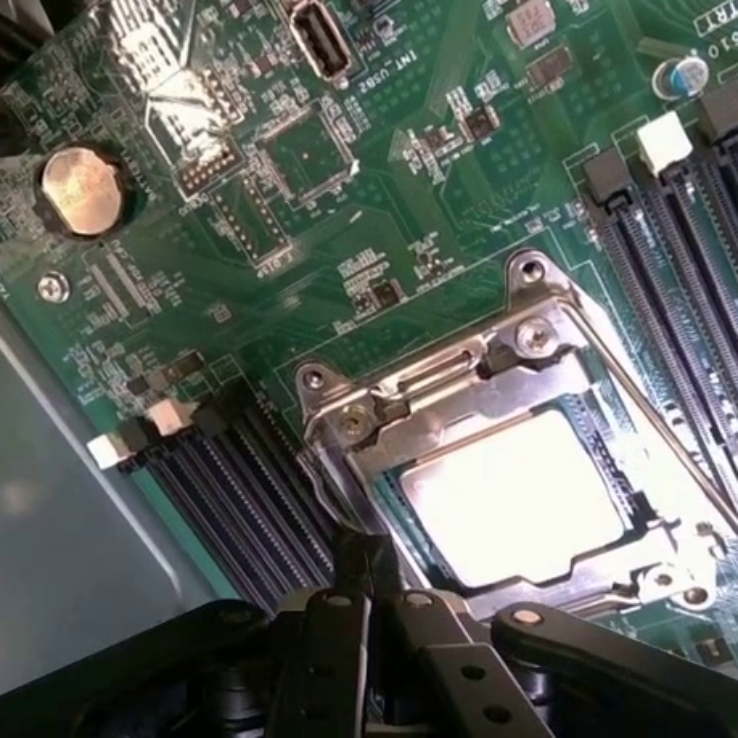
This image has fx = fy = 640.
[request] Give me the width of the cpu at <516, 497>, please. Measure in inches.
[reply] Approximately 1.7 in
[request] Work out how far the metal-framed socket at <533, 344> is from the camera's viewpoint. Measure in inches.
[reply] Approximately 5.4 in
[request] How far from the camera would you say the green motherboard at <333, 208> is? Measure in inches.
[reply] Approximately 5.5 in
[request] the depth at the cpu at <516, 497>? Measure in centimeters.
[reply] Approximately 15.0 cm
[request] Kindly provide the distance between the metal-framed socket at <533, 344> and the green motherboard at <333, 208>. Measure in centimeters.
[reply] Approximately 5.3 cm
